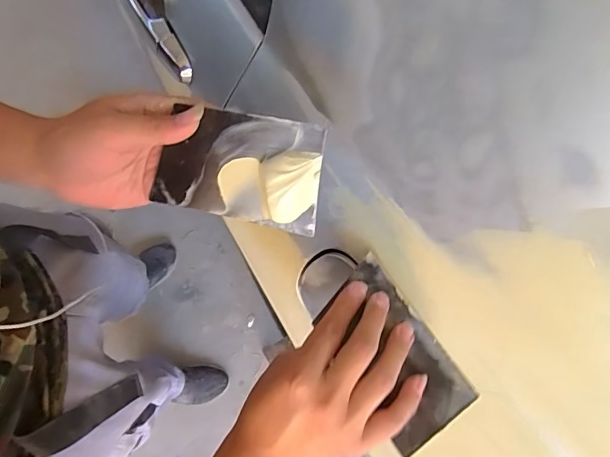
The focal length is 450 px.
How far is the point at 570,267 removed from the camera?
270 mm

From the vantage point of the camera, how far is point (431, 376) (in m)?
0.346

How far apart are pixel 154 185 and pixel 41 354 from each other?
0.245m

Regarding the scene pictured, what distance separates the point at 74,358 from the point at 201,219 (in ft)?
2.876

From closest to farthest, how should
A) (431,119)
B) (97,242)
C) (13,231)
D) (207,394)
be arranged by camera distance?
(431,119), (13,231), (97,242), (207,394)

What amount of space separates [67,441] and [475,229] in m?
0.426

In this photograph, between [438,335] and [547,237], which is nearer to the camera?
[547,237]

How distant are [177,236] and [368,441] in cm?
113.1

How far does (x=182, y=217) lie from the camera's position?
53.76 inches

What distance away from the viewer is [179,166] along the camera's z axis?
0.324 m

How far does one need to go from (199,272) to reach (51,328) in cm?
87.6

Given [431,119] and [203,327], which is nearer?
[431,119]

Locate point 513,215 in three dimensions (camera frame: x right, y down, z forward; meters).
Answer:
(0.131, -0.008, 0.285)

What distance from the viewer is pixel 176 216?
4.476 ft

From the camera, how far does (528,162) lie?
0.871 feet

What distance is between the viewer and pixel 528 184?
0.271 meters

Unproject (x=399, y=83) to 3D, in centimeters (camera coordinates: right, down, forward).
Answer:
(6.6, -10.0, 31.2)

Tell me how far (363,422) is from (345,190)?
0.180m

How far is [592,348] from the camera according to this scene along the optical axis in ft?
0.911

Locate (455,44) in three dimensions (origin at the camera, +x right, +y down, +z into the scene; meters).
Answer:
(0.090, -0.110, 0.271)

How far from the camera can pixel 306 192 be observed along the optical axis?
296 mm

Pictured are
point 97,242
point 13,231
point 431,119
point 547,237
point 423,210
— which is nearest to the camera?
point 547,237

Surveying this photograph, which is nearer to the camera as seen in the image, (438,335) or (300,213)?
(300,213)
